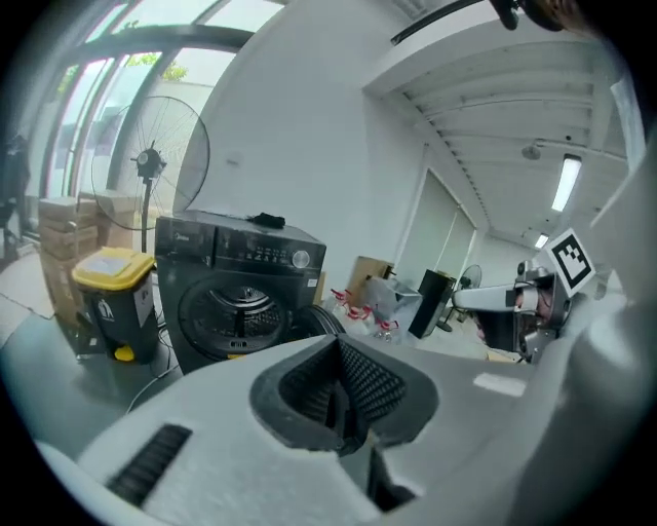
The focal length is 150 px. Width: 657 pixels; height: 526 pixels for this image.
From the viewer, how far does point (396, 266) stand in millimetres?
2046

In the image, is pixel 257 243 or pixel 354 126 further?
pixel 354 126

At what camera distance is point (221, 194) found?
0.973 meters

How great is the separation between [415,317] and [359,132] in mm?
2660

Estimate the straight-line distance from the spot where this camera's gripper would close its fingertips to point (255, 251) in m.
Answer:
0.463

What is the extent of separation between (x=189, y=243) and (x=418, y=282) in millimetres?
3248

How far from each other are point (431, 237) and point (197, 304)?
3184mm

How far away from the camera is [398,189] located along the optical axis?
1.684m

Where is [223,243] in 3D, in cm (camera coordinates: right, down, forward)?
(-34.4, -5.3, 42.8)

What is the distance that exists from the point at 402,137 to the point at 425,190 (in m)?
0.955

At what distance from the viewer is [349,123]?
3.850ft

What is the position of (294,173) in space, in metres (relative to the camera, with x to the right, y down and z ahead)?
(-0.315, -0.717, 1.151)

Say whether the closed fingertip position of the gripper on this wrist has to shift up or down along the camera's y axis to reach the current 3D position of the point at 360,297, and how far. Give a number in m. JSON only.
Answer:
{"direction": "down", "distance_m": 0.397}

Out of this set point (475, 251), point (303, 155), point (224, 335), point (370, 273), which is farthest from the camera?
point (475, 251)

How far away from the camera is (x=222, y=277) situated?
45.5 centimetres

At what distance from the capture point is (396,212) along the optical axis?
177.9 centimetres

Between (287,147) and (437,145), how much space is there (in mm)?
2079

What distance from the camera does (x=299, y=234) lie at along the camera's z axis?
710 mm

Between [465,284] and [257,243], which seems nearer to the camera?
[257,243]

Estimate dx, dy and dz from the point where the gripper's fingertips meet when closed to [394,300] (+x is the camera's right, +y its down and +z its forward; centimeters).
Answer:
(59.5, 33.5, 131.6)

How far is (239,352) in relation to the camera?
1.932 feet

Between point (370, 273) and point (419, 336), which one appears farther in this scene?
point (419, 336)

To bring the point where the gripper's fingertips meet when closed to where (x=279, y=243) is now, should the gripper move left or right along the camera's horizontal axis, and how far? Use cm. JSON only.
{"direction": "left", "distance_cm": 18.9}

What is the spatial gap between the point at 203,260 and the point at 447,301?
9.729ft

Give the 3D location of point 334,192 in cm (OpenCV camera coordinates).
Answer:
(1.3, -62.5, 135.2)

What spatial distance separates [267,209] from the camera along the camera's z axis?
1160mm

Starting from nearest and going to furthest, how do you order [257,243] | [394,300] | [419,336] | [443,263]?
[257,243] → [394,300] → [419,336] → [443,263]
